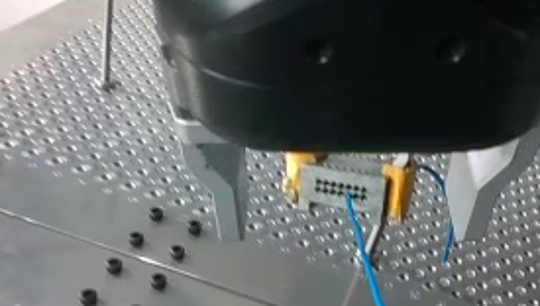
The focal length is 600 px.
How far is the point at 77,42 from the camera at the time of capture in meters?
0.65

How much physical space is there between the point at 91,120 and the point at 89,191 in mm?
101

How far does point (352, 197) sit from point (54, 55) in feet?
1.35

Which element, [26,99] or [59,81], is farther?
[59,81]

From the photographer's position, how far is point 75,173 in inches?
18.27

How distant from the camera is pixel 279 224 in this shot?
0.46 metres

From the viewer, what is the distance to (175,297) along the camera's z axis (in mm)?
379

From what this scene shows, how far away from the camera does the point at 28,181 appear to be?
0.45m

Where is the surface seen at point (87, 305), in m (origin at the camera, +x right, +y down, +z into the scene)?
(-0.109, 0.092, 0.361)

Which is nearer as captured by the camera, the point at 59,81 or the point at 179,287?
the point at 179,287

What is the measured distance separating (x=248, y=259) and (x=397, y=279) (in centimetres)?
11.2

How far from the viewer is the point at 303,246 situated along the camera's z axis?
1.456 feet

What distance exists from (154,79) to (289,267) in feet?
0.92

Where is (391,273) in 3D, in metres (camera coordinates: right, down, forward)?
(0.091, 0.090, 0.436)

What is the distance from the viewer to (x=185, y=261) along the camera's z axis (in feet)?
1.34

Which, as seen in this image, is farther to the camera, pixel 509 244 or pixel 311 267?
pixel 509 244

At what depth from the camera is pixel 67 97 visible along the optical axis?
0.55 m
